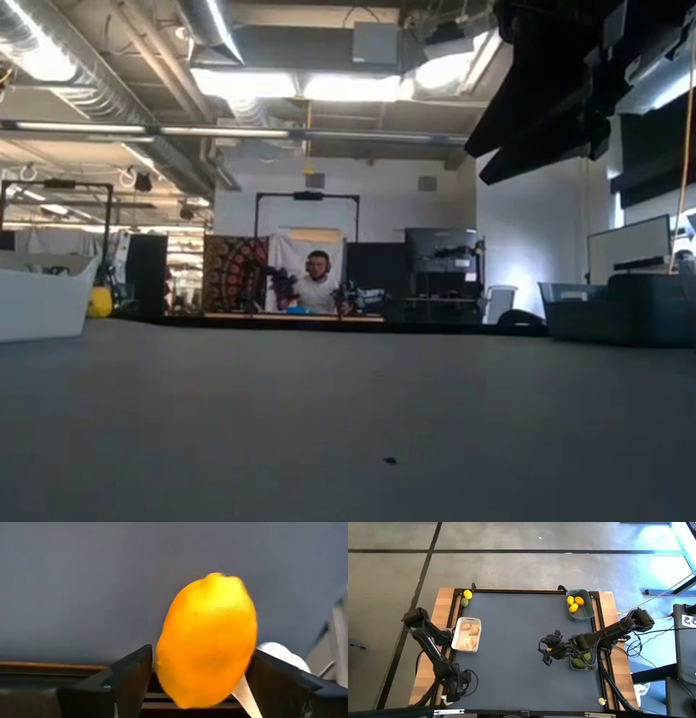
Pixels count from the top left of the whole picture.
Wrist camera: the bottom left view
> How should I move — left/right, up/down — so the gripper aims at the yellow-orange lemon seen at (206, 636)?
Right by 0.004 meters; up by 0.023 meters.
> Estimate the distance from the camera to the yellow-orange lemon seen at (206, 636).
About 0.078 meters.
